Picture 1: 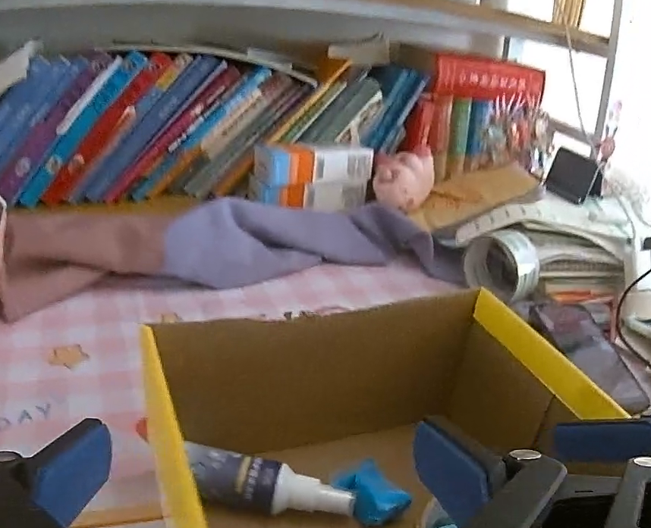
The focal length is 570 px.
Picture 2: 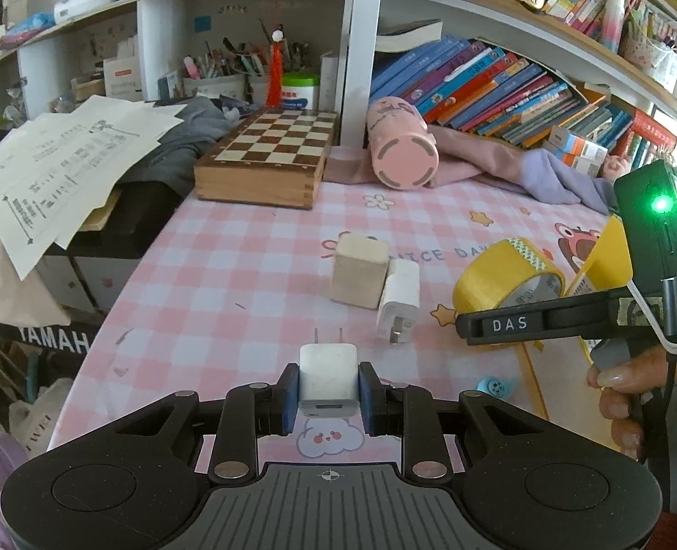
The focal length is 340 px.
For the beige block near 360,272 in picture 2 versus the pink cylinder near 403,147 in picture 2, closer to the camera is the beige block.
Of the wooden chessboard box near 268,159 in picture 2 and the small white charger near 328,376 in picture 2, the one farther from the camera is the wooden chessboard box.
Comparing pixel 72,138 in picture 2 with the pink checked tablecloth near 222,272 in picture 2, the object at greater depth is pixel 72,138 in picture 2.
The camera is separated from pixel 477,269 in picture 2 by 239 millimeters.
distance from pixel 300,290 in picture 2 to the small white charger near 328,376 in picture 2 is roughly 171 millimeters
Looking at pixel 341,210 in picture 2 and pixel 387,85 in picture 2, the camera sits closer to pixel 341,210 in picture 2.
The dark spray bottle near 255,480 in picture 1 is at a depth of 326 millimeters.
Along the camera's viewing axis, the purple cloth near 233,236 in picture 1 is 614 millimeters out.
